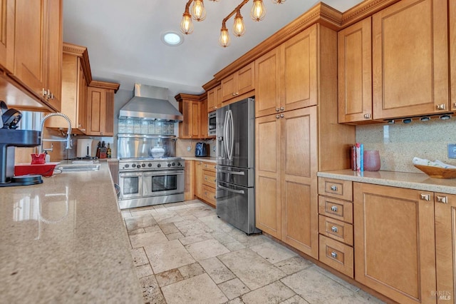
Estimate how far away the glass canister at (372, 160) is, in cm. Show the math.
Edges: (372, 150), (372, 171)
Physical span ≈ 20.2 cm
Span in the image = 171 - 150 = 21 px
Focal length ≈ 220 px
Distance from the camera = focal length · physical span / span in the image = 220 · 20.2 / 21 = 211.6 cm
